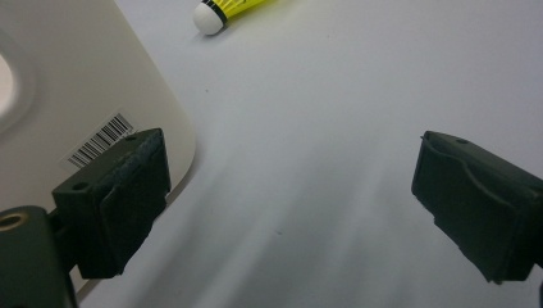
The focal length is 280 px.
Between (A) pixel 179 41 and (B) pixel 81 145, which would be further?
(A) pixel 179 41

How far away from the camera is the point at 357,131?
151mm

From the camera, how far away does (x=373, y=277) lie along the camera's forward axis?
0.353ft

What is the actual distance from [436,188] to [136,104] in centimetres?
11.6

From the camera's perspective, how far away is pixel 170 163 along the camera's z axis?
0.143m

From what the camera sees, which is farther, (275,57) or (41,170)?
(275,57)

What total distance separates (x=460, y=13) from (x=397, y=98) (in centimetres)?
8.9

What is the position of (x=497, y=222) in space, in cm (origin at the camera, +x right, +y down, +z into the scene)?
(5.0, 1.5, 6.1)

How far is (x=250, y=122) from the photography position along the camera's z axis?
17.7cm

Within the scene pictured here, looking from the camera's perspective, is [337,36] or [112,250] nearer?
[112,250]

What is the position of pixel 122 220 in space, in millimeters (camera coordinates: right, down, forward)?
(-39, 17, 72)

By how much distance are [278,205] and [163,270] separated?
2.49 inches

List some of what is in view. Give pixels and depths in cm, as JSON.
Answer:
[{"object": "white plastic bin", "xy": [77, 82], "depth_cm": 9.6}]

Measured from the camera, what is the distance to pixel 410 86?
160mm

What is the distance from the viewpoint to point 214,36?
0.838 feet

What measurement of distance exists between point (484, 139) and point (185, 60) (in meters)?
0.223

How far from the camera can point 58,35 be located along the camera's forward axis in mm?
89

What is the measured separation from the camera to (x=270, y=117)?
6.87 inches
